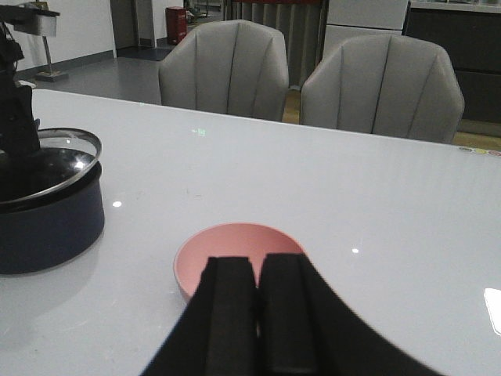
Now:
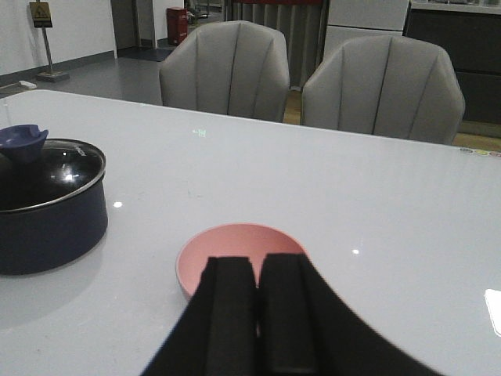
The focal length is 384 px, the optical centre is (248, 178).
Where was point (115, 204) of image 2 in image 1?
[114, 204]
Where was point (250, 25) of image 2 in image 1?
[250, 24]
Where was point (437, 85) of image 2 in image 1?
[436, 84]
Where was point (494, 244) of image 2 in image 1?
[494, 243]
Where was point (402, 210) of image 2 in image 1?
[402, 209]
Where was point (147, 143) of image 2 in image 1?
[146, 143]
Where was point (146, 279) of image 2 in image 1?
[145, 279]
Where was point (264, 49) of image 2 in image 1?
[264, 49]
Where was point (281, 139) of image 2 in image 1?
[280, 138]
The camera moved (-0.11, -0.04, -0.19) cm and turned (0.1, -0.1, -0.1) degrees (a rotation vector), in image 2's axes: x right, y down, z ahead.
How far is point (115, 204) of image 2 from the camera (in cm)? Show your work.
Same point in image 1: (114, 204)
Lens distortion: small
Without the rotation = (114, 204) rotated by (-0.1, 0.1, 0.1) degrees = (115, 204)
Shift in x = 115 - 115 = 0 px, too small to triangulate
Depth ≈ 57.2 cm
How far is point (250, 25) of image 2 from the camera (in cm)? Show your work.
Same point in image 1: (250, 24)
Lens distortion: small
Without the rotation = (250, 24) rotated by (-0.1, 0.1, 0.1) degrees = (251, 25)
Shift in x = 251 - 250 = 1 px, too small to triangulate
Depth ≈ 140.5 cm
